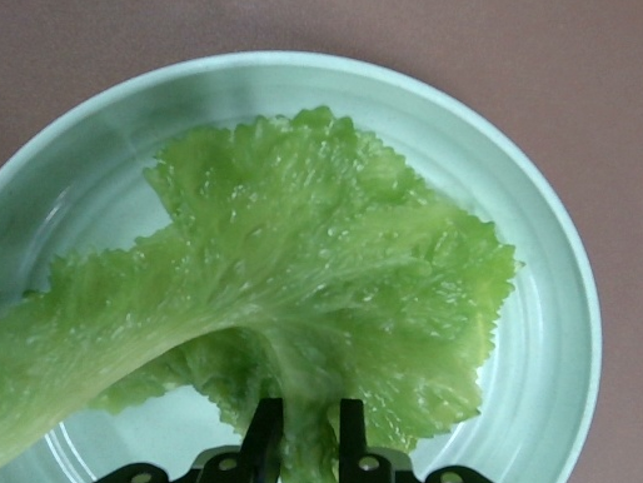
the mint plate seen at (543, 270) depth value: 0.149 m
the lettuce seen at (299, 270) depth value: 0.133 m
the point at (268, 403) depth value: 0.149 m
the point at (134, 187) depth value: 0.140 m
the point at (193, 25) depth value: 0.145 m
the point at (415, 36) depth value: 0.151 m
